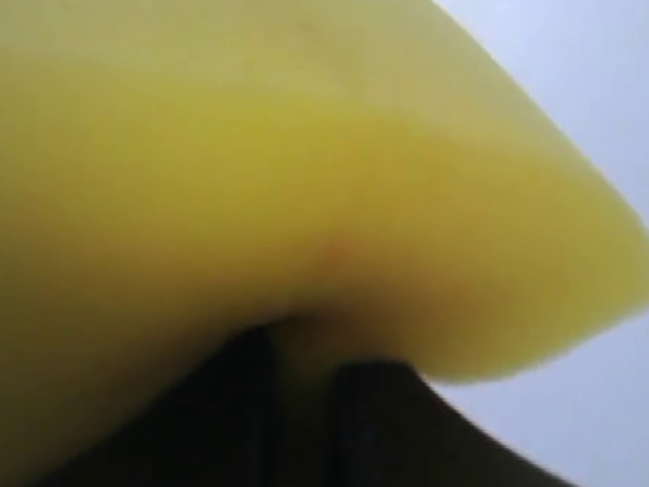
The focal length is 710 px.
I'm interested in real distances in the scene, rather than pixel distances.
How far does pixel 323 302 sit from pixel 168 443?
45 mm

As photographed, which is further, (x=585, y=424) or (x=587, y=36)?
(x=585, y=424)

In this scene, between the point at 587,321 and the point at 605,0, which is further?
the point at 587,321

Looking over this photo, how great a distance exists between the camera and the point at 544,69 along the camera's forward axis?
0.141 metres

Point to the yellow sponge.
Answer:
(191,109)

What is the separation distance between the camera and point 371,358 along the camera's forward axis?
0.095 meters

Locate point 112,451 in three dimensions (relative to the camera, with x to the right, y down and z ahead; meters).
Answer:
(-0.020, 0.020, 0.070)

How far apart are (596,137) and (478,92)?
39 millimetres

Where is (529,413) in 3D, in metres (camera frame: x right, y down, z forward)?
(0.058, 0.047, 0.210)

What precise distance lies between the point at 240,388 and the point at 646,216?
0.429 ft

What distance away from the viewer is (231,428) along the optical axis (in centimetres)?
7.5

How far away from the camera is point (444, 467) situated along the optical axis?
6.8cm

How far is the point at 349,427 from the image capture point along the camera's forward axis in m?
0.076

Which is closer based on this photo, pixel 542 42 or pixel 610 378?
pixel 542 42

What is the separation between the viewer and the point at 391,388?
0.086 m

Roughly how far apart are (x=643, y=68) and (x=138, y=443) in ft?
0.424

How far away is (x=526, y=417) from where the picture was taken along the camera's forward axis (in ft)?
0.690

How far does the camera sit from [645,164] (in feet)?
0.549
